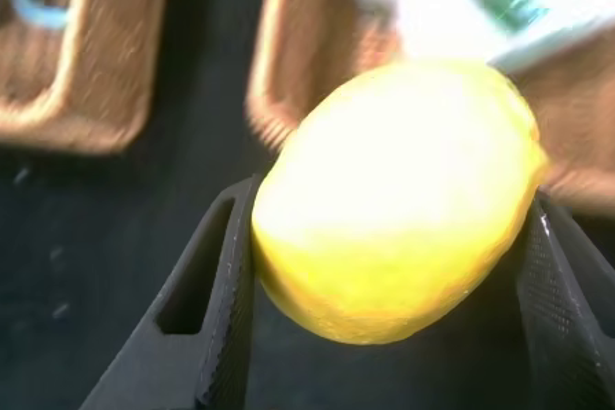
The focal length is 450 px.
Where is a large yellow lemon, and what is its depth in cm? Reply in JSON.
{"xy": [396, 193], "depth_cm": 9.6}
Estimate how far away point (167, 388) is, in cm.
7.5
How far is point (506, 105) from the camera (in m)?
0.105
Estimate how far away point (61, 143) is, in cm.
28.2
